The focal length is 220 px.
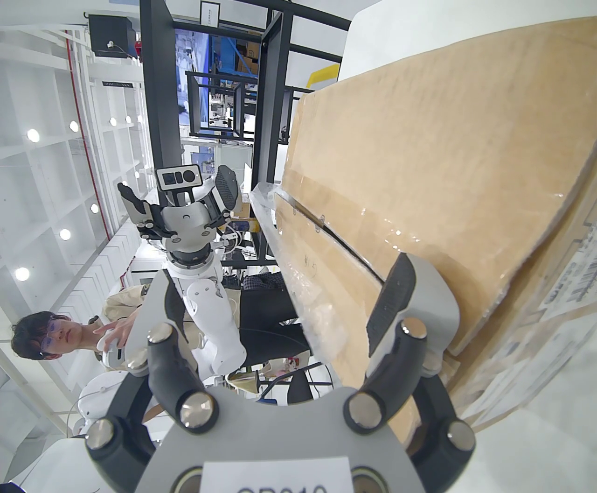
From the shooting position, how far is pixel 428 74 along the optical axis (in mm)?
104

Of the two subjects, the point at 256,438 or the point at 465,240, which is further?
the point at 465,240

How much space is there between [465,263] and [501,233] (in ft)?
0.06

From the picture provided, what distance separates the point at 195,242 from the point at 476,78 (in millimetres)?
321

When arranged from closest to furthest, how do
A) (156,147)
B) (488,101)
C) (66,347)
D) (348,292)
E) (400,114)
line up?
(488,101) < (400,114) < (348,292) < (156,147) < (66,347)

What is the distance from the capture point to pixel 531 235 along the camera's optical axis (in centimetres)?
6.4

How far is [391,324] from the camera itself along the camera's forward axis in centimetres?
7.8

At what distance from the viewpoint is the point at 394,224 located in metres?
0.13

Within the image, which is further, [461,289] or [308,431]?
[461,289]

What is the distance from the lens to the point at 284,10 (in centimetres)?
53.0

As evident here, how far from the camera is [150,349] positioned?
7.0 centimetres

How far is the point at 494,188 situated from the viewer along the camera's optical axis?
2.93 inches

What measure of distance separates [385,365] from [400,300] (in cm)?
2.5

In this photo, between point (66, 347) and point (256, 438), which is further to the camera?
point (66, 347)

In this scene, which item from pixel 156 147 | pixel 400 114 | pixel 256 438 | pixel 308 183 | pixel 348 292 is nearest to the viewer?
pixel 256 438

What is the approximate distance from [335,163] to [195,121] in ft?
5.14

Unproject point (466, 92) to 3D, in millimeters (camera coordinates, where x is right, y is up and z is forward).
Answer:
(73, 64, 86)

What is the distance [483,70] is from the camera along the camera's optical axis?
7.9cm

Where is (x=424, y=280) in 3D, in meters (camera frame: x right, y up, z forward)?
(0.047, -0.013, 0.079)

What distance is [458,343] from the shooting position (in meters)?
0.09

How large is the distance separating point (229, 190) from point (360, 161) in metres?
0.18

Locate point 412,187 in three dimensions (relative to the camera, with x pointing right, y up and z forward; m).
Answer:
(0.062, 0.029, 0.114)
